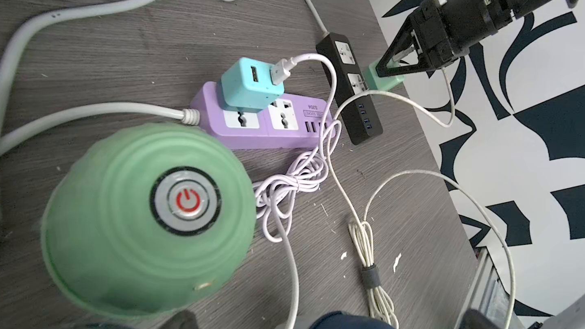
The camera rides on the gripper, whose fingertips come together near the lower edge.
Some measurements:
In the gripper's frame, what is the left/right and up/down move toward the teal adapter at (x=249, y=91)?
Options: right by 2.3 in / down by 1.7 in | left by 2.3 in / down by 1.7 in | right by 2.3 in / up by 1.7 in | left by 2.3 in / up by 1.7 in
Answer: left by 2.3 in / up by 1.7 in
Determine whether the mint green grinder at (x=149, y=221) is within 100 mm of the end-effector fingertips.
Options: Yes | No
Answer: Yes
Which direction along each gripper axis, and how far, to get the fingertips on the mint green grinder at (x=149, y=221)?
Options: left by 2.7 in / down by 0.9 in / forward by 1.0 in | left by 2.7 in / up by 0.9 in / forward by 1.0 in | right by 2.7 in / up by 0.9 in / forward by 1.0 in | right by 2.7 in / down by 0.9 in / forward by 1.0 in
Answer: left by 2.7 in / up by 0.9 in / forward by 1.0 in
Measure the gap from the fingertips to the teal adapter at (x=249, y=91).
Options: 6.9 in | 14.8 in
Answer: 6.9 in
